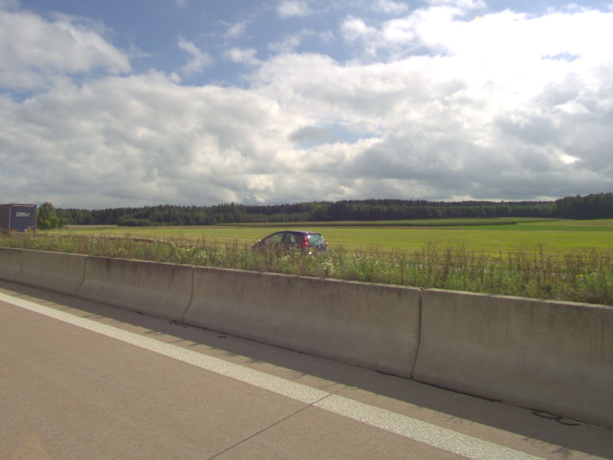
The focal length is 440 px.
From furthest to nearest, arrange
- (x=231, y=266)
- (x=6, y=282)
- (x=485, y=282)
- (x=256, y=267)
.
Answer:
(x=6, y=282), (x=231, y=266), (x=256, y=267), (x=485, y=282)

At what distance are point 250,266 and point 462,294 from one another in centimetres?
307

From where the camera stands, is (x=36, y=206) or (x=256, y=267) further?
(x=36, y=206)

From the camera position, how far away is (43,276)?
382 inches

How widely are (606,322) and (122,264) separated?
696 cm

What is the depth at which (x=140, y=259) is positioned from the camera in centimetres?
811

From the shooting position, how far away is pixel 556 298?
378cm

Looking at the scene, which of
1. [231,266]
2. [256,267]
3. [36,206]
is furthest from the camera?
[36,206]

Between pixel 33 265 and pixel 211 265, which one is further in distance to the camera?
pixel 33 265

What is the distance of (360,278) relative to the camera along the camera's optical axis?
509cm

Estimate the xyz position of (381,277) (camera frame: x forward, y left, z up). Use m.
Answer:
(4.98, -0.81, -0.50)

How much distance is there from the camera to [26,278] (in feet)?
33.1

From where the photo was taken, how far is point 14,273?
10.8 metres

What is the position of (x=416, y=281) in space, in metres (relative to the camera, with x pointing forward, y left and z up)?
(4.71, -1.11, -0.51)

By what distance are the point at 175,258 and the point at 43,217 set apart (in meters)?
42.6

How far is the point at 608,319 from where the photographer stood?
353 cm

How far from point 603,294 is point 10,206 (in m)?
50.0

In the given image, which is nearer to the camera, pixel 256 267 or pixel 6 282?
pixel 256 267

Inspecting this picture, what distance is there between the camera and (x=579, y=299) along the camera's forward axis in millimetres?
3873

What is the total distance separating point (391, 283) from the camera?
488 cm

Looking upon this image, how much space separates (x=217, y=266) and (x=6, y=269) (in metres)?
7.92

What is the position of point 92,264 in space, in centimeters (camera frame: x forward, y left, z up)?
(828, 416, -65)

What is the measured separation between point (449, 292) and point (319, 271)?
5.47ft
